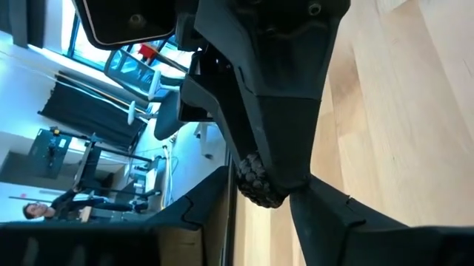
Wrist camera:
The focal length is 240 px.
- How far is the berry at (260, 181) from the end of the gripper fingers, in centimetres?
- 2.5 cm.
